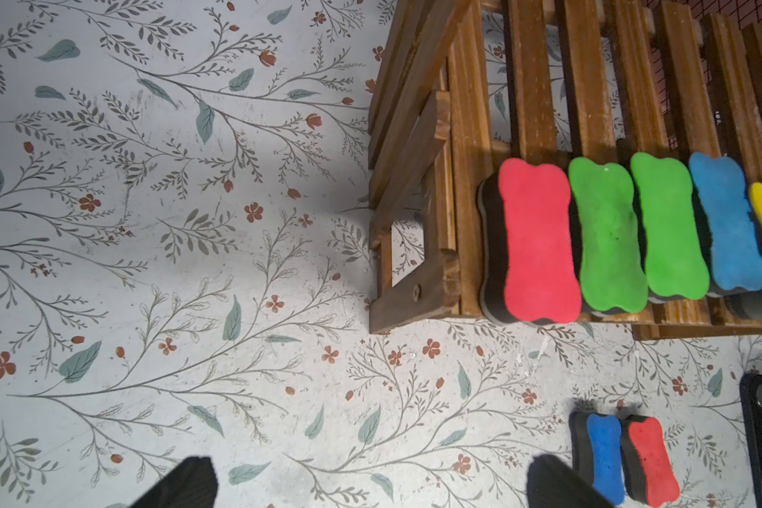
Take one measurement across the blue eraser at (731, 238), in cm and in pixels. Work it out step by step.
True size ≈ 6.6 cm
Edges: (715, 158), (742, 290)
Size in the image = √((742 - 715)² + (290 - 158)²) = 135 px
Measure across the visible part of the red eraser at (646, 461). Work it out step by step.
True size ≈ 4.0 cm
Edges: (624, 468), (667, 455)
Size in the image = √((667 - 624)² + (468 - 455)²) = 45 px
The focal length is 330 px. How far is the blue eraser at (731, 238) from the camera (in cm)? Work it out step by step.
Distance = focal length × true size / size in the image = 330 × 6.6 / 135 = 16.1 cm
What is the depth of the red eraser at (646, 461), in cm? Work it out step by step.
Distance = focal length × true size / size in the image = 330 × 4.0 / 45 = 29.3 cm
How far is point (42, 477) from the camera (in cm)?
23.2
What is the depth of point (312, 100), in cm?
32.8
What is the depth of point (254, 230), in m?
0.293
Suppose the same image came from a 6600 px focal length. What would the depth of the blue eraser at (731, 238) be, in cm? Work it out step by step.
Distance = focal length × true size / size in the image = 6600 × 6.6 / 135 = 322.7 cm
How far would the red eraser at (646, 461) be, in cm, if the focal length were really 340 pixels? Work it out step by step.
Distance = focal length × true size / size in the image = 340 × 4.0 / 45 = 30.2 cm
